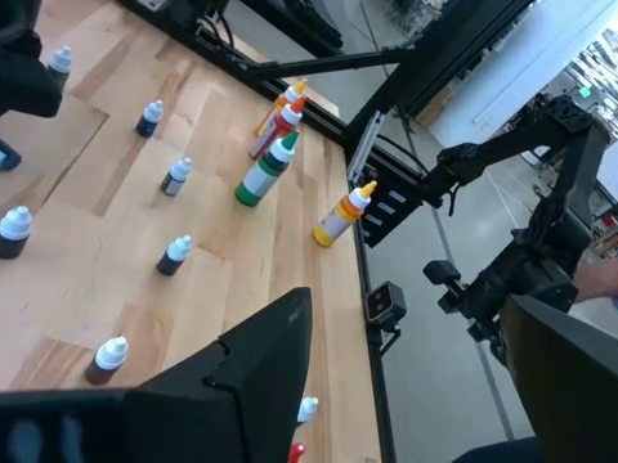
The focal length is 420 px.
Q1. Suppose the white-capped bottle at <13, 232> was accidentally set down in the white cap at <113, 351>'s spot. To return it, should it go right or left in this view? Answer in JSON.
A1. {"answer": "left"}

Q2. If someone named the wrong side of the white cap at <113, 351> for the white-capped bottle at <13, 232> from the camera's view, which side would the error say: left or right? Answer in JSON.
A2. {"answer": "right"}

